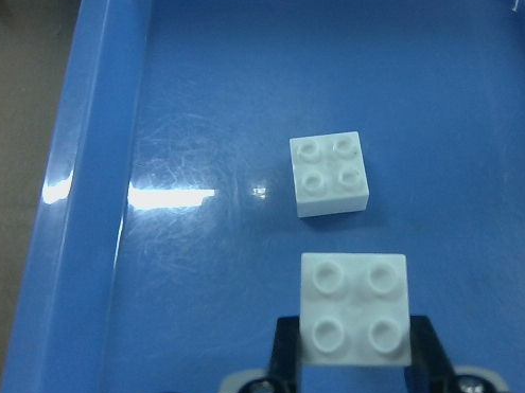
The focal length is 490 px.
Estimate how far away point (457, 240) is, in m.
0.225
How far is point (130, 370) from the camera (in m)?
0.202
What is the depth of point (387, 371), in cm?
20.2
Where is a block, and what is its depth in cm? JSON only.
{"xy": [354, 320], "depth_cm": 14.4}
